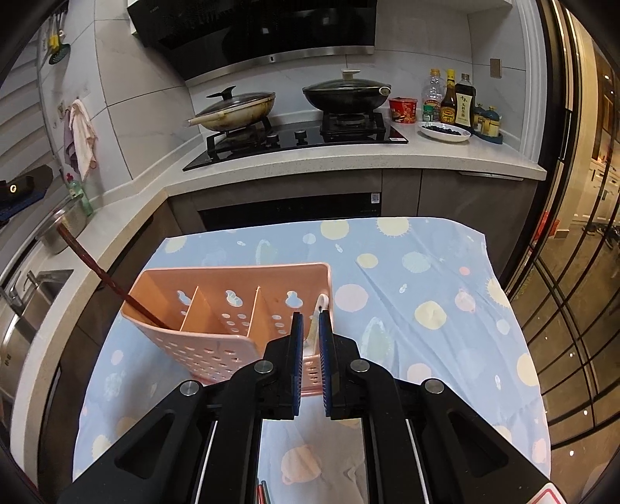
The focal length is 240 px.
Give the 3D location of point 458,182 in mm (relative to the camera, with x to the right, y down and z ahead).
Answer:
(443, -237, 599)

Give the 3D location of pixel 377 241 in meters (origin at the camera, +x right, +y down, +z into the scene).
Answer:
(0.114, -0.034, 0.406)

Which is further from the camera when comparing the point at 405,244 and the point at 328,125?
the point at 328,125

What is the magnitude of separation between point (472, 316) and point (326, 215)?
536 millimetres

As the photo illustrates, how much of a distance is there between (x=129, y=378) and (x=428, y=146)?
900 millimetres

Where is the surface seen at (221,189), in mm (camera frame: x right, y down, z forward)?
(-271, -216, 669)

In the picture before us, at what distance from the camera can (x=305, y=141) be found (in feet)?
2.350

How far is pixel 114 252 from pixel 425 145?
0.923 m

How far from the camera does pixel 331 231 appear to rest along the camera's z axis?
432mm

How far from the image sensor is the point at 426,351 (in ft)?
0.834

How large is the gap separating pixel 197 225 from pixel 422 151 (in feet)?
2.508

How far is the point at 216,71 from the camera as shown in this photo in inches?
31.17

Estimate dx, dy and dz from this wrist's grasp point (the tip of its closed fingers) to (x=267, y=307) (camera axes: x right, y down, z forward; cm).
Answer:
(-4.1, 0.6, 8.7)

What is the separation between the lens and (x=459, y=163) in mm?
549

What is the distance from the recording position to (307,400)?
0.233 metres

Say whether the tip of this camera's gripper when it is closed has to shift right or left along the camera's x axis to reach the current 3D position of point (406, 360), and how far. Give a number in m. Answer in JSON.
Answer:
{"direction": "right", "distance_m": 0.111}

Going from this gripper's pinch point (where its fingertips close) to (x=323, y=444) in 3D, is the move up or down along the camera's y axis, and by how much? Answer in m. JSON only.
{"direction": "down", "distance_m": 0.152}

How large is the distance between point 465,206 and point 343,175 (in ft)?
1.371

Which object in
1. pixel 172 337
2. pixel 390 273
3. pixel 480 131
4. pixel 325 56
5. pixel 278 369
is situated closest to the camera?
pixel 278 369

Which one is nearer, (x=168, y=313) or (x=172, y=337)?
(x=172, y=337)

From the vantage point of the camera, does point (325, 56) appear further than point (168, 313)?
Yes

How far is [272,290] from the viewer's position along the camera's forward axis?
204 millimetres

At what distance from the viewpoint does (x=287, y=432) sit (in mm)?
207

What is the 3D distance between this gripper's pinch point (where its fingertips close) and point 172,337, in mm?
112

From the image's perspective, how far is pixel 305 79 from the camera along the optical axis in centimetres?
87.7

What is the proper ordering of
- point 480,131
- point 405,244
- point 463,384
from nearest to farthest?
point 463,384 < point 405,244 < point 480,131

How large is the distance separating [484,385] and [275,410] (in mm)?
278
